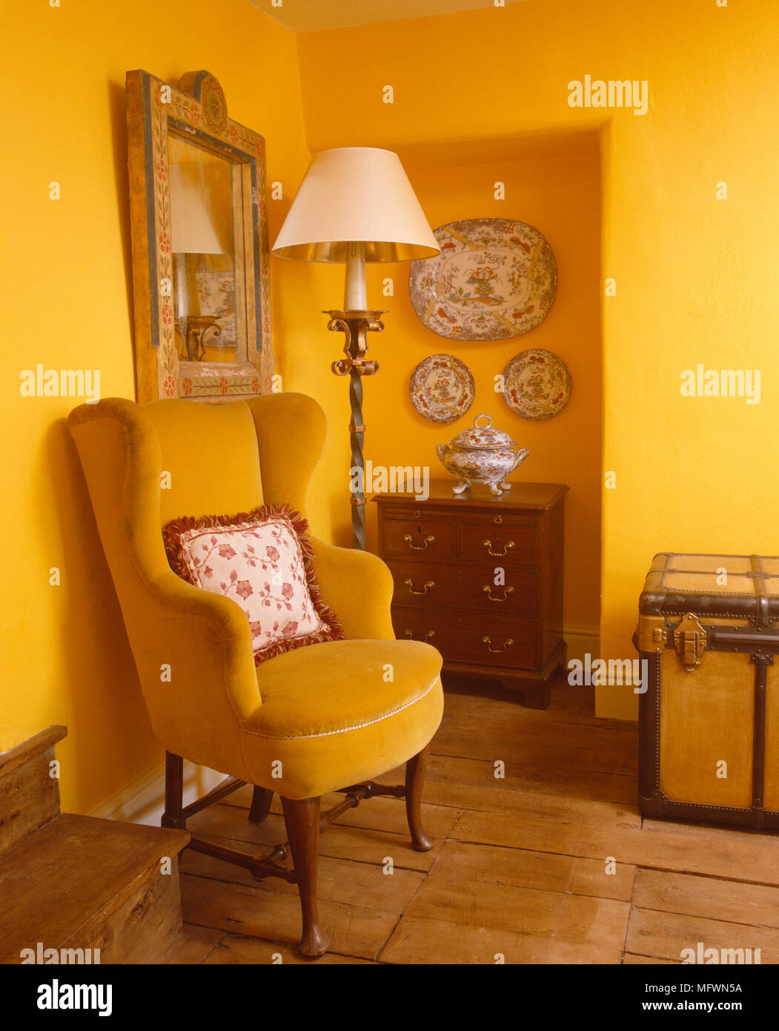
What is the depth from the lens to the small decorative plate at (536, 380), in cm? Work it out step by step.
Opposite edges: (536, 348), (537, 421)
Real span across the line of sight ~ 29.6 cm
Apparent span = sqrt((537 - 536)**2 + (421 - 348)**2) = 73 px
Focal length ~ 910 px
Distance = focal length * real span / apparent span = 910 * 29.6 / 73 = 369.0 cm
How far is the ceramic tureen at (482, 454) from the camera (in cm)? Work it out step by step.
Opposite edges: (454, 492), (516, 444)
Real span across the line of sight ~ 29.5 cm
Apparent span = sqrt((516 - 454)**2 + (492 - 444)**2) = 78 px
Distance = focal length * real span / apparent span = 910 * 29.5 / 78 = 344.2 cm
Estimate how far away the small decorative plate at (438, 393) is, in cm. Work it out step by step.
Opposite edges: (442, 354), (442, 423)
Real span across the line of sight ~ 29.4 cm
Apparent span = 423 - 354 = 69 px
Distance = focal length * real span / apparent span = 910 * 29.4 / 69 = 387.7 cm
